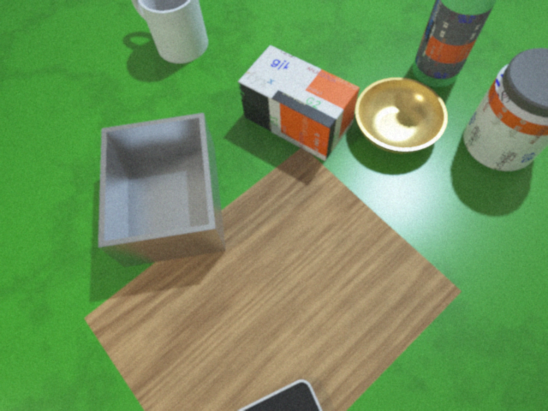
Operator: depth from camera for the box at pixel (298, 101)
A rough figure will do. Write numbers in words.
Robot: Forty-six centimetres
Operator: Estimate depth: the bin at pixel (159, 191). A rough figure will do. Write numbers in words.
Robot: Fifty centimetres
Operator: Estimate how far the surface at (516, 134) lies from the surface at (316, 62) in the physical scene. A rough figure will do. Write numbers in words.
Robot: Twenty-seven centimetres
